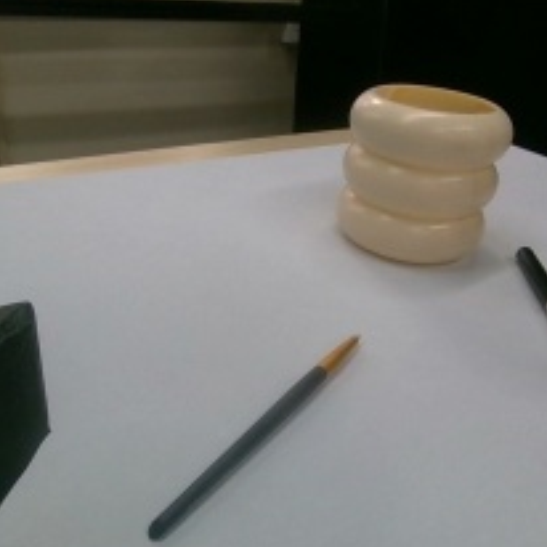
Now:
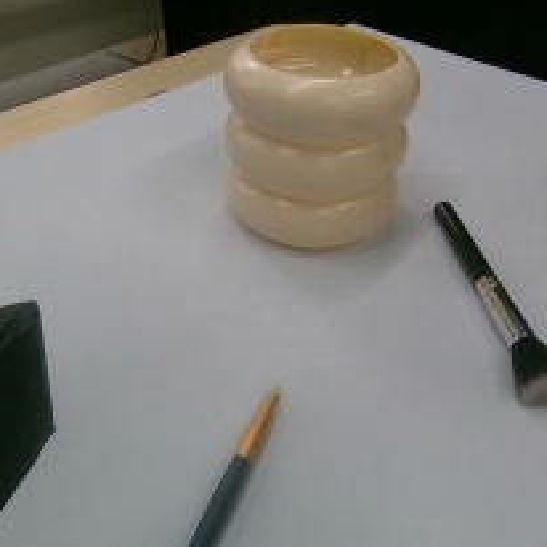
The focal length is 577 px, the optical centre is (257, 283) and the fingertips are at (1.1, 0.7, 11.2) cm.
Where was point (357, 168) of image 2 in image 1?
[451, 193]
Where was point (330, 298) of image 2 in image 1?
[413, 296]
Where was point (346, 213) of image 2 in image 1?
[438, 233]
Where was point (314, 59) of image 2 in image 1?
[427, 104]
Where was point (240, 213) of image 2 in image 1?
[346, 228]
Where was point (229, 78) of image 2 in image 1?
[354, 116]
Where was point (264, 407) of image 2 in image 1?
[345, 343]
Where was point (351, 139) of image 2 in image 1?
[450, 164]
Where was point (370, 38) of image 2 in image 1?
[474, 100]
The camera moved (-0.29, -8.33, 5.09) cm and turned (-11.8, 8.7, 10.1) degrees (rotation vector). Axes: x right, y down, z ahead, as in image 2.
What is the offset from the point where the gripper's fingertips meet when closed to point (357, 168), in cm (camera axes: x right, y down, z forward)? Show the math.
In image 1: (451, 193)
Lens distortion: small
With the camera's turn undone = (451, 193) rotated by (11.8, -8.7, -10.1) degrees = (337, 45)
Parallax in y = 45 − 168 = -123 px
Pixels from centre = 45 − 283 = -238 px
Depth = (focal length × move down − pixels from centre × move ahead) / parallax = (577 × (-8.33) − (-238) × 5.09) / (-123) = (-4806.41 − (-1211.42)) / (-123) = -3594.99 / (-123) = 29.2 cm
Right of the camera = (x − centre x) × depth / focal length = (357 − 257) × 29.2 / 577 = 5.1 cm
Down from the camera = (y − centre y) × depth / focal length = (168 − 283) × 29.2 / 577 = -5.8 cm
Offset = (right, down, depth) − fingertips = (5.1, -5.8, 29.2) − (1.1, 0.7, 11.2) = (4.0, -6.5, 18.0) cm
Is that point where the fingertips would close? no
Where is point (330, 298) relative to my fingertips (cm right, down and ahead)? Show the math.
In image 1: (413, 296)
Lens distortion: small
With the camera's turn undone = (413, 296) rotated by (11.8, -8.7, -10.1) degrees = (314, 158)
Parallax in y = 158 − 298 = -140 px
Pixels from centre = 158 − 283 = -125 px
Depth = (focal length × move down − pixels from centre × move ahead) / parallax = (577 × (-8.33) − (-125) × 5.09) / (-140) = (-4806.41 − (-636.25)) / (-140) = -4170.16 / (-140) = 29.8 cm
Right of the camera = (x − centre x) × depth / focal length = (330 − 257) × 29.8 / 577 = 3.8 cm
Down from the camera = (y − centre y) × depth / focal length = (298 − 283) × 29.8 / 577 = 0.8 cm
Offset = (right, down, depth) − fingertips = (3.8, 0.8, 29.8) − (1.1, 0.7, 11.2) = (2.7, 0.1, 18.6) cm
Is that point where the fingertips would close? no
